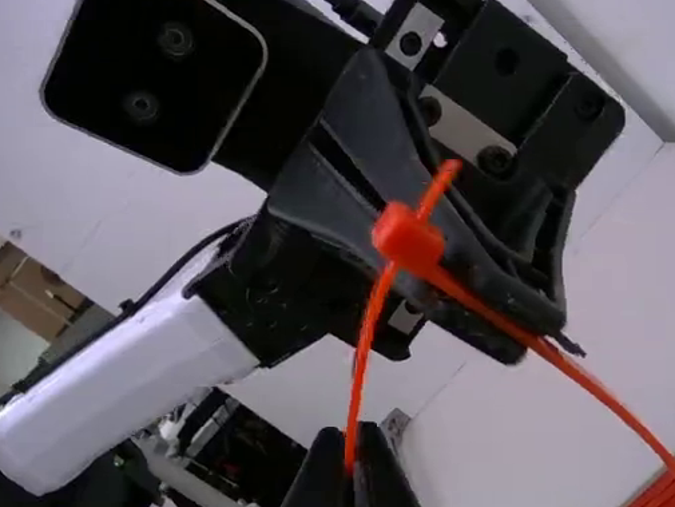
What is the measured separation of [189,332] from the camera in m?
0.258

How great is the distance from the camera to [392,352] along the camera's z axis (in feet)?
0.561

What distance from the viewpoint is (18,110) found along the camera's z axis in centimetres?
75.0

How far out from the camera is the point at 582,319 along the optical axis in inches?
28.14

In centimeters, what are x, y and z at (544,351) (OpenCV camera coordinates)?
(2.9, 1.4, 7.3)

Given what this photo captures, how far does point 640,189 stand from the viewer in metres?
0.798

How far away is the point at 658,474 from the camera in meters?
0.479

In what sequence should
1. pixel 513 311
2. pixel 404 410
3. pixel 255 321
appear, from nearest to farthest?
1. pixel 513 311
2. pixel 255 321
3. pixel 404 410

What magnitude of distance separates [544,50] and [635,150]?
2.657 feet

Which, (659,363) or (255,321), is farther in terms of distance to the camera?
(659,363)

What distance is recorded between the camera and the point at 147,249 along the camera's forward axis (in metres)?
0.810

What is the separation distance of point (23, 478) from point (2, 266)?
2.809m

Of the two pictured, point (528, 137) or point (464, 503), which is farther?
point (464, 503)

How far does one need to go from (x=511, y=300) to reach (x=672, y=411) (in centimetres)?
56.6

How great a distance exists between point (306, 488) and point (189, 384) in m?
0.221

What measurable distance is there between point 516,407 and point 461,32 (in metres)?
0.661

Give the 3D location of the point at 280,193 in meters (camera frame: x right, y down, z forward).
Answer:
(-0.015, -0.015, 0.136)

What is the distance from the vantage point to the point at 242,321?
0.817ft

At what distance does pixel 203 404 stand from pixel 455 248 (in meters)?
1.877

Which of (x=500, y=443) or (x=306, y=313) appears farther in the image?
(x=500, y=443)

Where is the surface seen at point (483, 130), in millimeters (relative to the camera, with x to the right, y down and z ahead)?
(36, -30, 128)

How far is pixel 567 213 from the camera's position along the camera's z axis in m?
0.123

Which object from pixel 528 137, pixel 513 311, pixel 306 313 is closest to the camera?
pixel 513 311
